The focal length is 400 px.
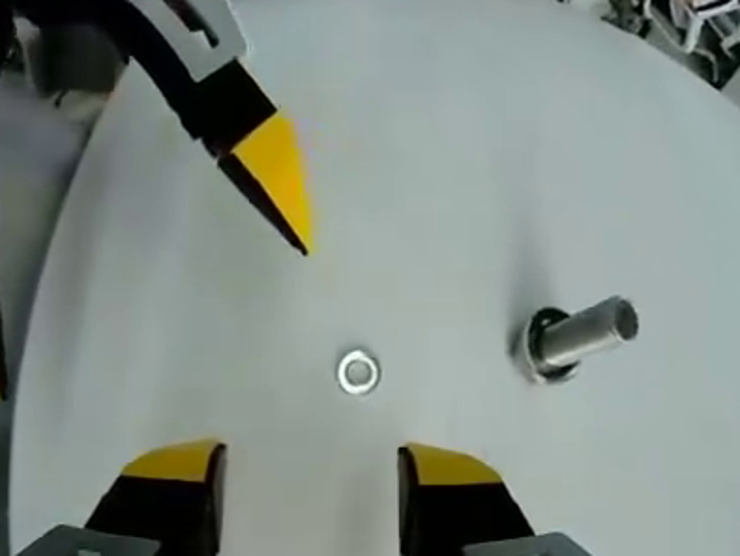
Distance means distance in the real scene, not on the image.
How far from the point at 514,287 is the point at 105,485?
22.2 cm

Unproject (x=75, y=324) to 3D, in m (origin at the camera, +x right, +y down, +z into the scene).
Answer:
(-0.142, 0.024, 0.155)

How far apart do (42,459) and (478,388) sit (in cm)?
21.5

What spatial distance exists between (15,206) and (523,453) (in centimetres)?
29.8

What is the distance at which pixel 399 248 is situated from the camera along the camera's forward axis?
0.643ft

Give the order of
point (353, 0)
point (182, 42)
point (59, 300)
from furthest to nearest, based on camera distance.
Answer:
point (353, 0), point (59, 300), point (182, 42)

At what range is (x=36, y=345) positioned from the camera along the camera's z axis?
0.483 ft

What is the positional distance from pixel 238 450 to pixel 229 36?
15.9 centimetres

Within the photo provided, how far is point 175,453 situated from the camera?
8.7 centimetres

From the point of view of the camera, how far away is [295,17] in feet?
0.829

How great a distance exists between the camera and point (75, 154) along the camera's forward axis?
0.188 meters

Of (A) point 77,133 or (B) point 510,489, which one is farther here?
(A) point 77,133

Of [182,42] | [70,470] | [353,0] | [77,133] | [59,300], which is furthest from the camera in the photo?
[353,0]

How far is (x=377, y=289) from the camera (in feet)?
0.613

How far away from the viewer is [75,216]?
17.4cm

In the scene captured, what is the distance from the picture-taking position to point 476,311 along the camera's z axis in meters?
0.191

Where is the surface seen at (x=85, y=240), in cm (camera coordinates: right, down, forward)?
(-14.8, -2.0, 17.1)

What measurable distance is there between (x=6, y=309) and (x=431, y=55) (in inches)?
12.61

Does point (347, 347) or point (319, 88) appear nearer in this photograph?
point (347, 347)

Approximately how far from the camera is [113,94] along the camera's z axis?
20.6 centimetres

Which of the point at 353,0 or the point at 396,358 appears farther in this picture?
the point at 353,0

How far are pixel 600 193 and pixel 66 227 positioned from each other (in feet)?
1.090

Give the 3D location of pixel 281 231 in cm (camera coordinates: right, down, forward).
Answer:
(-3.0, -1.6, 13.5)
